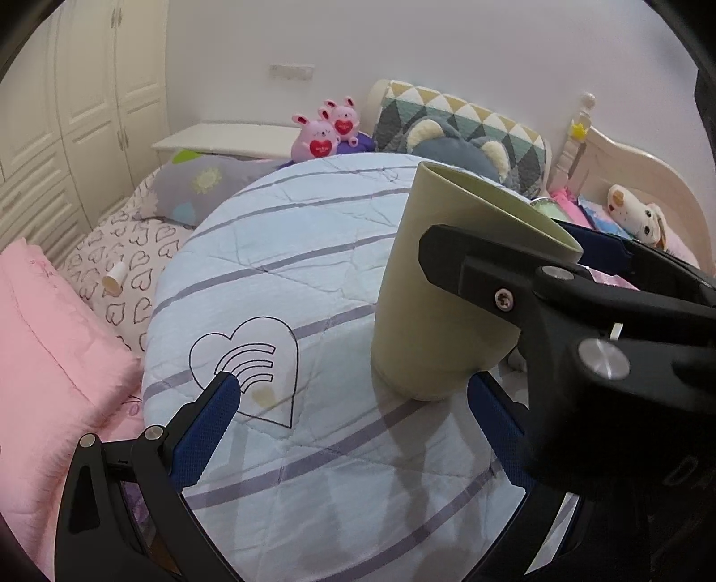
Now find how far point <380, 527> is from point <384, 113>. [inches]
41.7 inches.

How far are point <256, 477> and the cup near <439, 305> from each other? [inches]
4.2 inches.

